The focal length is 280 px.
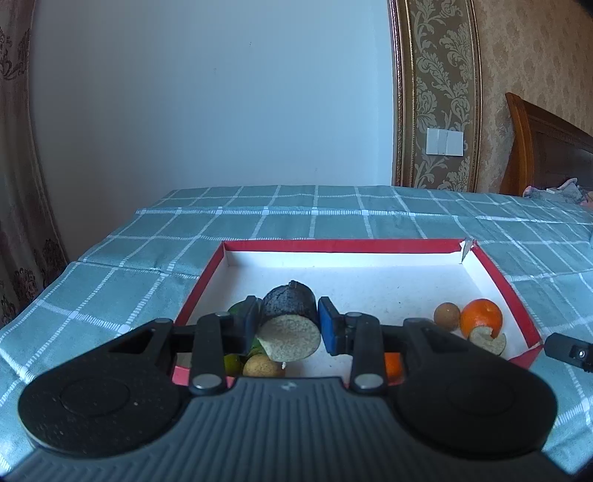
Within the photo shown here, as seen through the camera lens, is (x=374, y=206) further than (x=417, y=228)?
Yes

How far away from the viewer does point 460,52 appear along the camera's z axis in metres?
0.650

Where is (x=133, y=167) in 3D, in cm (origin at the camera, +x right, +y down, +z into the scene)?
(-47.9, -21.0, 74.4)

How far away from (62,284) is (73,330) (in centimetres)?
12.4

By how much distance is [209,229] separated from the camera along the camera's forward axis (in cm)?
43.5

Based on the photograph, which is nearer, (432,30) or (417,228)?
(417,228)

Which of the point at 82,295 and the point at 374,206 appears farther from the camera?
the point at 374,206

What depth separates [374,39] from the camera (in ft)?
2.172

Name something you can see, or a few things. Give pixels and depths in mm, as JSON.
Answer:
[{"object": "tray", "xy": [493, 267], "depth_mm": 241}, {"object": "tablecloth", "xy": [297, 219], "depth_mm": 462}]

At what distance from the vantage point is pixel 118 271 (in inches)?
12.78

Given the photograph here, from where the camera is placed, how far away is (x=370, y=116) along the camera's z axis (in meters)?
0.772

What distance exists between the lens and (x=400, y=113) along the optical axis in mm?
706

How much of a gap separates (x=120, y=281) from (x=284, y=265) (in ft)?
0.697

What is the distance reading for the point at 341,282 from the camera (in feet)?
0.949

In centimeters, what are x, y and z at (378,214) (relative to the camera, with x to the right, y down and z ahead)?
(15.8, -3.5, 46.5)

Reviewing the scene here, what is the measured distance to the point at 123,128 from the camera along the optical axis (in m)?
0.689

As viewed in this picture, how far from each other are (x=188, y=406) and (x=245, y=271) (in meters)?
0.269

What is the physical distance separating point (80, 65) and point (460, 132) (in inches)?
50.55
